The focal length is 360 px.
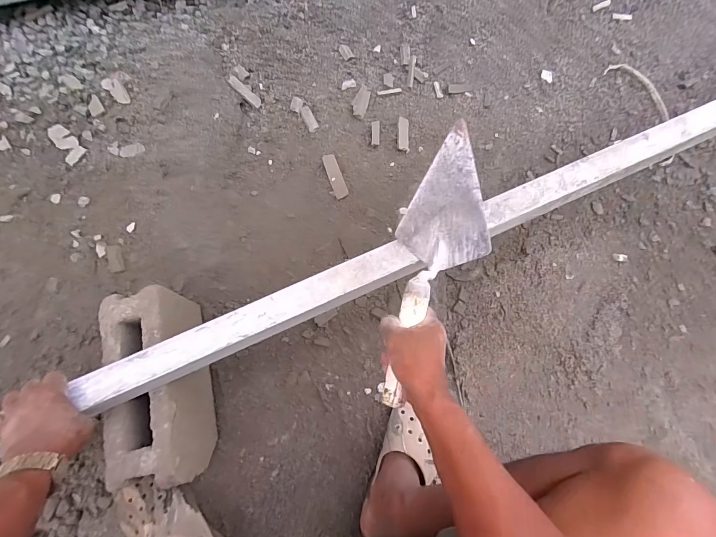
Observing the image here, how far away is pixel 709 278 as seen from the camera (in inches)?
30.57

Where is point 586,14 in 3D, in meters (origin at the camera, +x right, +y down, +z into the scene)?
(0.621, -0.692, 0.969)

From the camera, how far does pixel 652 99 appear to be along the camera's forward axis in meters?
0.940

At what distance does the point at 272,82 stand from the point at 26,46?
53.9cm

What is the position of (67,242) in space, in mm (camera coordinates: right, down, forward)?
(-638, -57, 782)

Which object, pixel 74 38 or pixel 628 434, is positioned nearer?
pixel 628 434

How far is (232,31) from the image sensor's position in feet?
2.885

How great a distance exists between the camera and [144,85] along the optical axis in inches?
32.33

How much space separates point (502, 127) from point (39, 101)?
3.557 feet

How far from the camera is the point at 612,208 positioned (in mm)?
838

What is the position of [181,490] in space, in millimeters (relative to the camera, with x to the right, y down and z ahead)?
(-316, 398, 640)

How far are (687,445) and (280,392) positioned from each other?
767 mm

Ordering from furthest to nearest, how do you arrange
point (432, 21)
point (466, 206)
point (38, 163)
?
point (432, 21) > point (38, 163) > point (466, 206)

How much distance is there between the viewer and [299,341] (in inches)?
28.77

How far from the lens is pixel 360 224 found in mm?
804

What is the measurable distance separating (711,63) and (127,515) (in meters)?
1.732

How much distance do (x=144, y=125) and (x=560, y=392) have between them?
1056mm

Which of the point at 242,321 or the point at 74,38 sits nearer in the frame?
the point at 242,321

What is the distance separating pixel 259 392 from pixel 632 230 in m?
0.899

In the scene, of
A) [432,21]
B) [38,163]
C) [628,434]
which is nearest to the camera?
[628,434]

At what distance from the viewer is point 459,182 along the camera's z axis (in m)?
0.461

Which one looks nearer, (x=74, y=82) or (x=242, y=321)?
(x=242, y=321)

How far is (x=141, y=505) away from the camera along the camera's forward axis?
0.616 metres
